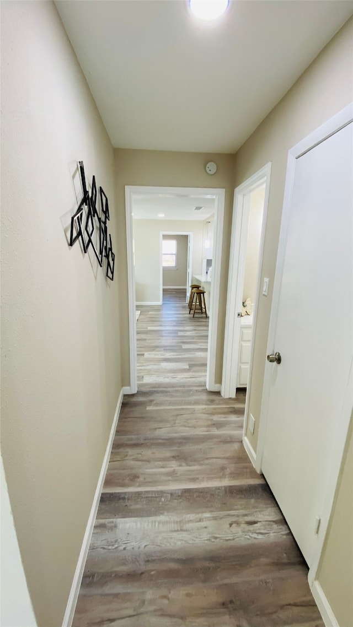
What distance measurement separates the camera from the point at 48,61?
0.82 meters

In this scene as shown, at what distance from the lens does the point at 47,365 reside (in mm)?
814

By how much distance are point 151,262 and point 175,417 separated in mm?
5164

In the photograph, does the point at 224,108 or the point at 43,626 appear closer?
the point at 43,626

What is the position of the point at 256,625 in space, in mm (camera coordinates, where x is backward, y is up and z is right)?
(-1038, -1329, 339)

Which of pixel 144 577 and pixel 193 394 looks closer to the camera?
pixel 144 577

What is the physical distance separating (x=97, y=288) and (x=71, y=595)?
1.45 m

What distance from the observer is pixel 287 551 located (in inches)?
51.3

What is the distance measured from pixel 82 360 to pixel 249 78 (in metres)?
1.64

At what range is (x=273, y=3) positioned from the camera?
2.76 feet

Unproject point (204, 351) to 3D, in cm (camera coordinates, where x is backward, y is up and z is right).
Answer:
(-387, -61, 45)

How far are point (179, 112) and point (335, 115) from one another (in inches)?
37.7

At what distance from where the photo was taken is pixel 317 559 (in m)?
1.10

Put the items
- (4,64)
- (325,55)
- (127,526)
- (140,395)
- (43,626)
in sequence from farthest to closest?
1. (140,395)
2. (127,526)
3. (325,55)
4. (43,626)
5. (4,64)

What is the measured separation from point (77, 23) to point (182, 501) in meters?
2.43

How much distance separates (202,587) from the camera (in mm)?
1157

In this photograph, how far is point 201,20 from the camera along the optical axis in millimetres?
911

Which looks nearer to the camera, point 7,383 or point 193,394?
point 7,383

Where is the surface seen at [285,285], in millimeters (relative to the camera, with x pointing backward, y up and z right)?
(-1371, 160, 615)

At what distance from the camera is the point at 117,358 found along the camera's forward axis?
7.74 feet

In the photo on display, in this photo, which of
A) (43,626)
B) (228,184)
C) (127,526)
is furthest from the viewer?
(228,184)

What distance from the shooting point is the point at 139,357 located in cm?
364

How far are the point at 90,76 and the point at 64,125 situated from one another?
53 centimetres
